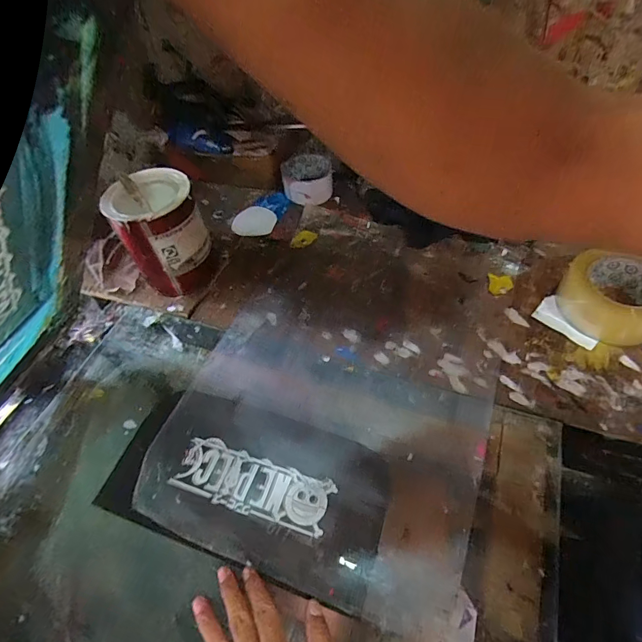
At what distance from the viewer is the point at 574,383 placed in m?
0.454

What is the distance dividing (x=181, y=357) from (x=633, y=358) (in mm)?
544

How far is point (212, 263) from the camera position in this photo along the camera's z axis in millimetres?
619

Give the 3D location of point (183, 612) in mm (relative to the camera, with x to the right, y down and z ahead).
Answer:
(-119, 253, 349)

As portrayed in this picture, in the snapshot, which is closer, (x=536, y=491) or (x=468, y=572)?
(x=468, y=572)

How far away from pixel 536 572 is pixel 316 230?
0.499m

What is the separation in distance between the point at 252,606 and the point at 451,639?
0.165 m

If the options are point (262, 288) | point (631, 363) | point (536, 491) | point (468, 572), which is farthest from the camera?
point (262, 288)

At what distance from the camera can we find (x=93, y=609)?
0.361 metres

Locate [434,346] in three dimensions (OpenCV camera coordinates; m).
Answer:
(0.142, 0.031, 0.503)

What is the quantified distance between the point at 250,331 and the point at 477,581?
36.5 cm

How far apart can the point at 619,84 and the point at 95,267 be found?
75.8 centimetres

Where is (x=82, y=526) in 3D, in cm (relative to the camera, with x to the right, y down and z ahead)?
(-23.7, 20.5, 40.0)

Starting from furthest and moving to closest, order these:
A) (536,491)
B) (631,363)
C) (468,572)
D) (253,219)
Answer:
1. (253,219)
2. (631,363)
3. (536,491)
4. (468,572)

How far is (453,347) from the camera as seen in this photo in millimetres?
496

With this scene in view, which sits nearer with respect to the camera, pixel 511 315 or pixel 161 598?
pixel 161 598

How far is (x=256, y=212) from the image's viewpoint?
0.674 metres

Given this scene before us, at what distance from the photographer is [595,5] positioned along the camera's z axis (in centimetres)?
43.8

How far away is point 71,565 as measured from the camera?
38.2 cm

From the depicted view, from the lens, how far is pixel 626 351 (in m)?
0.469

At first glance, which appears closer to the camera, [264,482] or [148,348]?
[264,482]

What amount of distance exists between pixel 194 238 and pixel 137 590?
1.273ft

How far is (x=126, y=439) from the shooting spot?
0.455 meters
